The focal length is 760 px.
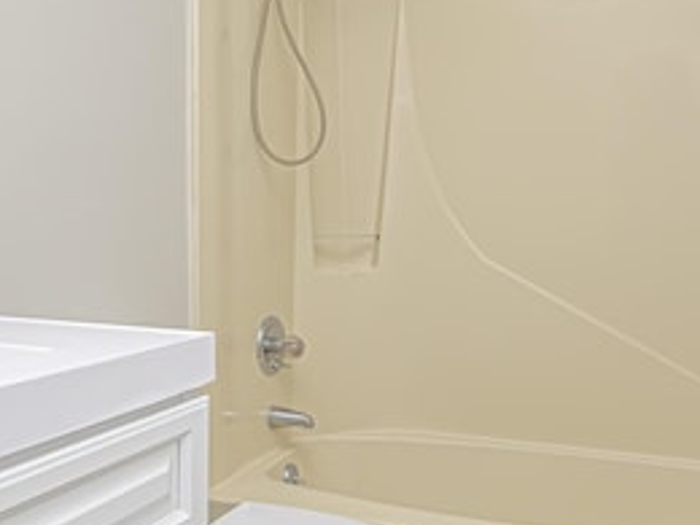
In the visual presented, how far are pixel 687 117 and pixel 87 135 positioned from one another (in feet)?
5.16

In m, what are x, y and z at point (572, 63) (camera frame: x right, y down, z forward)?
(0.63, -0.57, 2.17)

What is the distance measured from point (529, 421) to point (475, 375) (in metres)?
0.20

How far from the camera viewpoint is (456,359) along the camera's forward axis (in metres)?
2.29

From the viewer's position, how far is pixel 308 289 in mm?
2380

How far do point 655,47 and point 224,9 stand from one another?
117cm

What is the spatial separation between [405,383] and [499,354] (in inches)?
11.8

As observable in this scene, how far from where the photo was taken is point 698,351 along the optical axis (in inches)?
81.9

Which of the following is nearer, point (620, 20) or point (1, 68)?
point (1, 68)

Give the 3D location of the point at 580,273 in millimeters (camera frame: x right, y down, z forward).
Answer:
(646, 30, 2172)

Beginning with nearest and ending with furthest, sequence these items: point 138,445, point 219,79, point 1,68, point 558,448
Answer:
point 138,445 → point 1,68 → point 219,79 → point 558,448

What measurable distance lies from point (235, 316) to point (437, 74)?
0.98 metres

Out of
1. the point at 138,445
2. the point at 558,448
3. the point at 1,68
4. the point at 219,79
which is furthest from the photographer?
the point at 558,448

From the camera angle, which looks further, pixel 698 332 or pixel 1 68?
pixel 698 332

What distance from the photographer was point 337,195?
239cm

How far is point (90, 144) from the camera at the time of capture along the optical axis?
1.39m

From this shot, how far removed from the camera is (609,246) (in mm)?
2147

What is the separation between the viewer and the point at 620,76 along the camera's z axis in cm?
213

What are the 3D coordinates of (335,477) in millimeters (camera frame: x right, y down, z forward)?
(-49, 636, 2241)

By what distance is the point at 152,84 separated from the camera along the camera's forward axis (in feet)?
5.16

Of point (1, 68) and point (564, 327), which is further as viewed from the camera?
point (564, 327)

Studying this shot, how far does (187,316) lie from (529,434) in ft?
3.56

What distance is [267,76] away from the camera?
6.90ft
